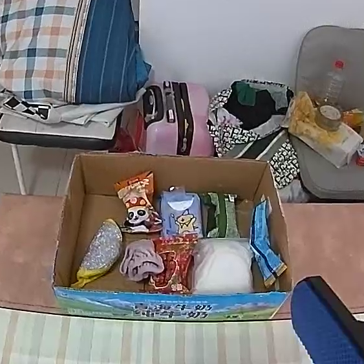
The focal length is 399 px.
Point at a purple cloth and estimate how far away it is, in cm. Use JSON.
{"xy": [139, 262], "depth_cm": 56.1}
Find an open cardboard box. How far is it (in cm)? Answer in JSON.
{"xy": [68, 235], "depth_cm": 61.1}
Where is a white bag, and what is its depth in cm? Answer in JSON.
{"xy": [222, 268], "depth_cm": 57.3}
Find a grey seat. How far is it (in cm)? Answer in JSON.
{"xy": [353, 180], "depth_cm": 115.4}
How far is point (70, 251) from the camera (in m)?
0.619
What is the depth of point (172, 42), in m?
1.331
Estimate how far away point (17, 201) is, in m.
0.740
